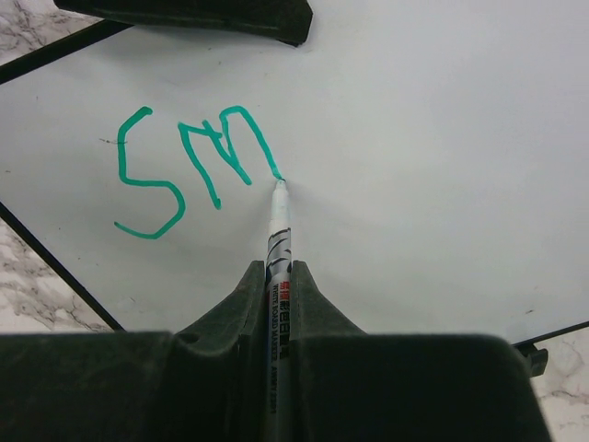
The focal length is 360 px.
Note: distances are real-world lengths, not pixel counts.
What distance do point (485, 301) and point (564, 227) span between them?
0.069 metres

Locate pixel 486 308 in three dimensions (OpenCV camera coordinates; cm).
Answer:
(13.5, 6.1, 25.5)

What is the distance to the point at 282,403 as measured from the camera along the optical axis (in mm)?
88

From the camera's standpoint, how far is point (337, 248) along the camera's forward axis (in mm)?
207

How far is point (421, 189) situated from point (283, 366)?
13.3cm

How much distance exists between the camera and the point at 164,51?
0.143m

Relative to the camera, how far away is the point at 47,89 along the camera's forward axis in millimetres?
145

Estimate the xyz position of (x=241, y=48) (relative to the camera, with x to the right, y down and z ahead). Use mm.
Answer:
(-22, -71, 146)

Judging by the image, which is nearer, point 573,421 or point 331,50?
point 331,50

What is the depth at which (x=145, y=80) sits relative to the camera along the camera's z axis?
5.81 inches

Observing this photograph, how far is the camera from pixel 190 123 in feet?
0.523

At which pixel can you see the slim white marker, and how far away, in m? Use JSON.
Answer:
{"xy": [277, 230], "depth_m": 0.153}

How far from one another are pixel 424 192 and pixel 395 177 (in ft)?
0.069

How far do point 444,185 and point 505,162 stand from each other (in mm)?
35

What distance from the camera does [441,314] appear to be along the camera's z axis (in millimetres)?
251

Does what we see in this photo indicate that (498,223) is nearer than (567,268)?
Yes

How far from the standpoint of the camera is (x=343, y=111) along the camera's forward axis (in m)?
0.165

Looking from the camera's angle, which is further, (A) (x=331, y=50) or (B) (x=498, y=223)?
(B) (x=498, y=223)
